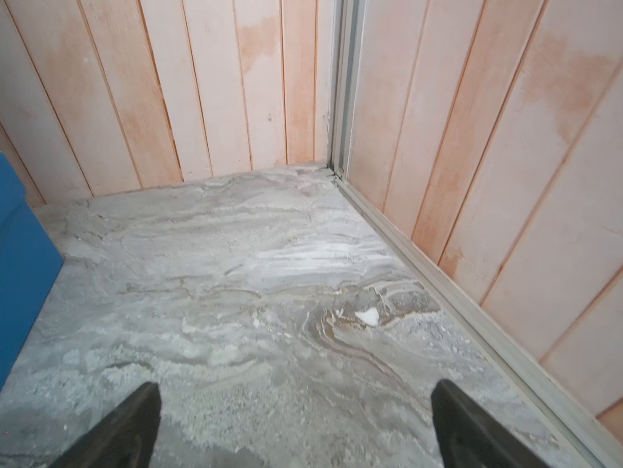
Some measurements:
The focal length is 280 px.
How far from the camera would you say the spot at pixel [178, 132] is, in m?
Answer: 0.438 metres.
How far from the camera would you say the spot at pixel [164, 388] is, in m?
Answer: 0.207 metres.
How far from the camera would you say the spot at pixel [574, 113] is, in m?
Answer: 0.228 metres.
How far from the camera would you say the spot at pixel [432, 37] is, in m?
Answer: 0.335 metres.
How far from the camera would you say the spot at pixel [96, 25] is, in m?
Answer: 0.345 metres.
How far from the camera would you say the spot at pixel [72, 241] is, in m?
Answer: 0.337 metres.
